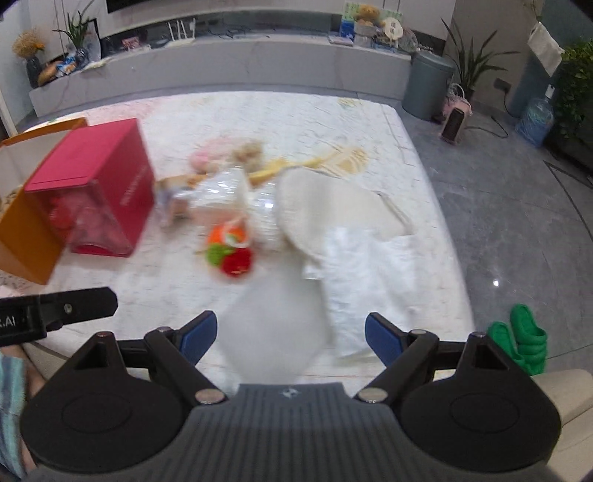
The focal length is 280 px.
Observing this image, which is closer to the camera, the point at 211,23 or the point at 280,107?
the point at 280,107

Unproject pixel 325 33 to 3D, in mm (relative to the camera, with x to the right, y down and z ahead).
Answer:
(204, -1424, 1405)

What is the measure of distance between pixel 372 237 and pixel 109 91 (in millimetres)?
2173

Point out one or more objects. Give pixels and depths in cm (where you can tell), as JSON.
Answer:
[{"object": "heater", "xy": [455, 124], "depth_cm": 111.7}, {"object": "cream fluffy mat", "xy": [337, 207], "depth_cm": 28.1}, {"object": "orange box", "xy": [26, 236]}, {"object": "pink plush", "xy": [211, 150], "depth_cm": 32.2}, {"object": "grey bin", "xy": [427, 82], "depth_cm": 119.4}, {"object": "red box", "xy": [96, 185], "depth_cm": 20.1}]

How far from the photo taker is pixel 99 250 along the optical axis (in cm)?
27.6

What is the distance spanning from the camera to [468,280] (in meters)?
0.745

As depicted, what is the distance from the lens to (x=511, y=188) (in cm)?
106.6

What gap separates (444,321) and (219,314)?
0.747 ft

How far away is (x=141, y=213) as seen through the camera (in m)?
0.296

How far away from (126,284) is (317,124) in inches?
15.47

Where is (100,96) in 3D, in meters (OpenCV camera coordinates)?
(-1.449, -1.146, 1.455)

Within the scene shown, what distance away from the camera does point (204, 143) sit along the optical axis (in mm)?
410

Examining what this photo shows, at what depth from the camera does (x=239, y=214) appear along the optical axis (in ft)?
0.865

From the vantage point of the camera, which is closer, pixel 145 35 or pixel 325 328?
pixel 325 328

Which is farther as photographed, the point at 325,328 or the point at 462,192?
the point at 462,192

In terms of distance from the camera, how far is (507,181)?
3.608 ft

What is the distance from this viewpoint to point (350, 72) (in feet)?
4.541

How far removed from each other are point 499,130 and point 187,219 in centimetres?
218.5
